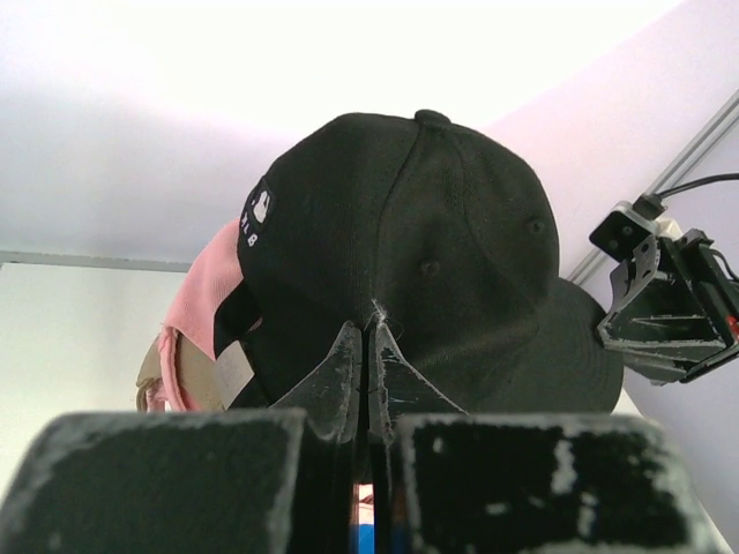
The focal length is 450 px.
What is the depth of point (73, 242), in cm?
69.9
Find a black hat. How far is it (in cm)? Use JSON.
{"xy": [411, 224], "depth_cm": 16.3}
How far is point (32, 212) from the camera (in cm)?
64.7
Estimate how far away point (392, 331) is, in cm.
15.2
